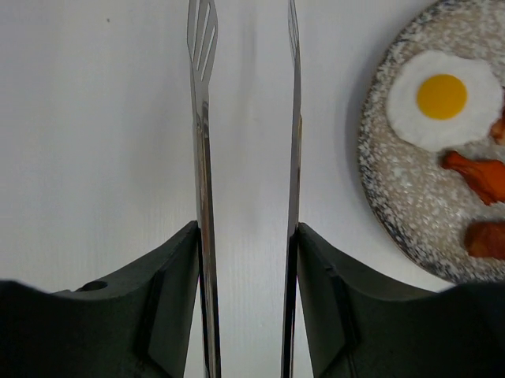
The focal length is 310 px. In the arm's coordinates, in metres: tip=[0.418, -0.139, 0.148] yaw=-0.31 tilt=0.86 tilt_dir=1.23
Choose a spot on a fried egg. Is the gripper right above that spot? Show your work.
Fried egg: at (444, 102)
Spot straight below the gripper: (245, 211)
Gap right in the image ≈ 0.168 m
Gap up in the image ≈ 0.098 m
Image right, in the arm's axes = (cos(yaw), sin(yaw)) = (cos(-0.31), sin(-0.31)) = (0.952, -0.305)
Image up, in the arm's axes = (-sin(yaw), cos(yaw)) = (0.305, 0.952)
Move = gap right * image right + gap up * image up = 0.168 * (0.952, -0.305) + 0.098 * (0.305, 0.952) = (0.190, 0.042) m
Target = tip + move = (0.418, -0.139) + (0.190, 0.042) = (0.608, -0.097) m
Distance to move = sqrt(0.190^2 + 0.042^2) = 0.195 m
Lined up (within 0.02 m)? 0.195 >= 0.02, so no
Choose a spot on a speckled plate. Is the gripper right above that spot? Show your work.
Speckled plate: at (423, 202)
Spot straight below the gripper: (245, 211)
Gap right in the image ≈ 0.165 m
Gap up in the image ≈ 0.011 m
Image right, in the arm's axes = (cos(yaw), sin(yaw)) = (cos(-0.31), sin(-0.31)) = (0.952, -0.305)
Image up, in the arm's axes = (-sin(yaw), cos(yaw)) = (0.305, 0.952)
Move = gap right * image right + gap up * image up = 0.165 * (0.952, -0.305) + 0.011 * (0.305, 0.952) = (0.160, -0.040) m
Target = tip + move = (0.418, -0.139) + (0.160, -0.040) = (0.578, -0.179) m
Distance to move = sqrt(0.160^2 + (-0.040)^2) = 0.165 m
Lined up (within 0.02 m)? 0.165 >= 0.02, so no
